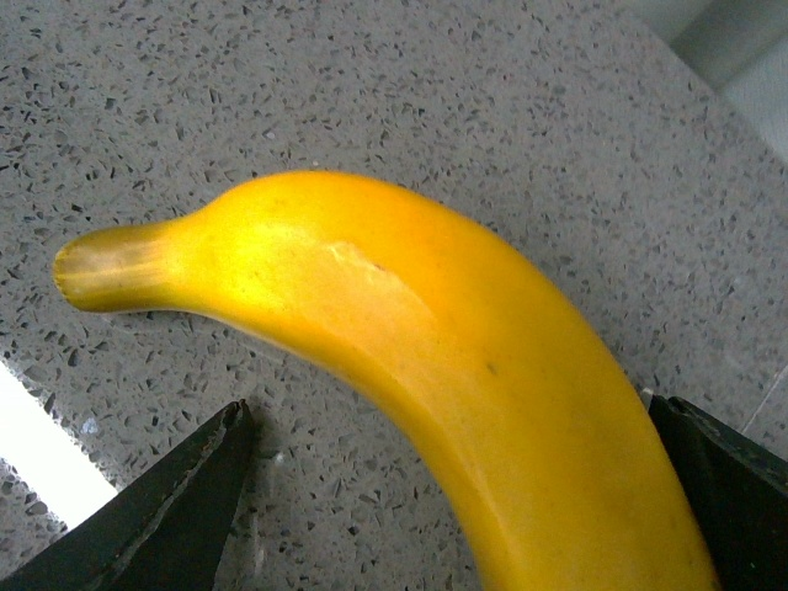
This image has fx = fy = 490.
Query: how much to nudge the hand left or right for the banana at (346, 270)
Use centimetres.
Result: Left by 1.6cm
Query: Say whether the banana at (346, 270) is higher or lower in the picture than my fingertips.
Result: Higher
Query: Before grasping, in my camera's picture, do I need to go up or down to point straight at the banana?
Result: Up
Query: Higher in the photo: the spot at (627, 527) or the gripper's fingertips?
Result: The gripper's fingertips
